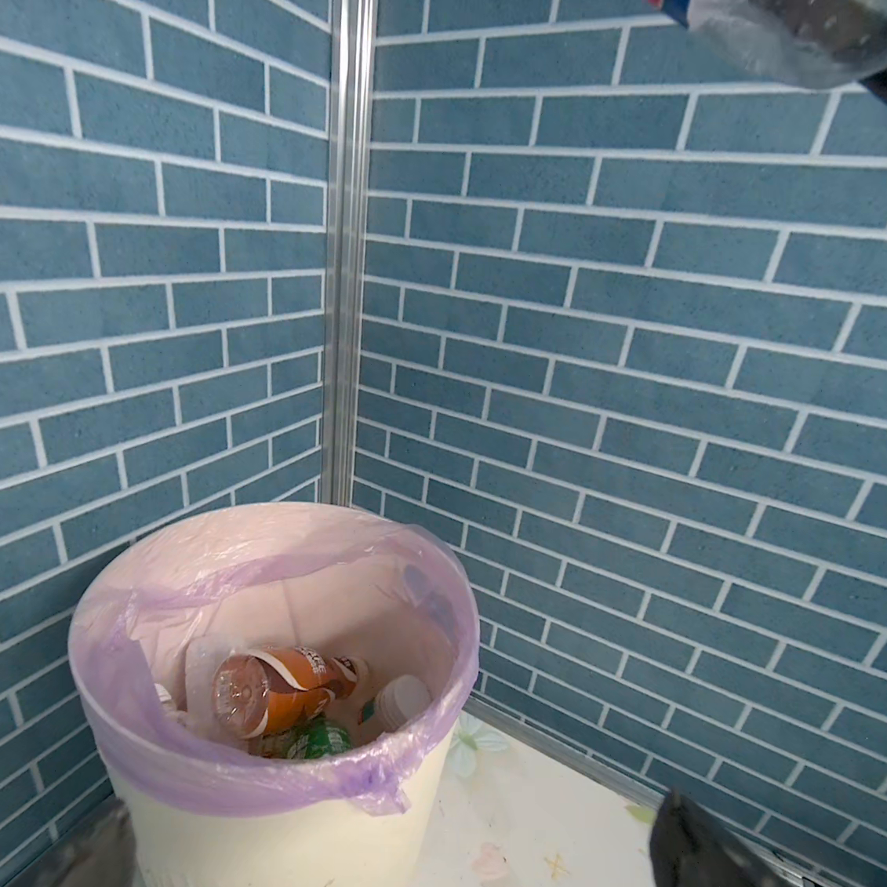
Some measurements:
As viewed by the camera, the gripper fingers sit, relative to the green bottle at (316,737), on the right.
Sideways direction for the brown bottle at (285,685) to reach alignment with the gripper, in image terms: right.
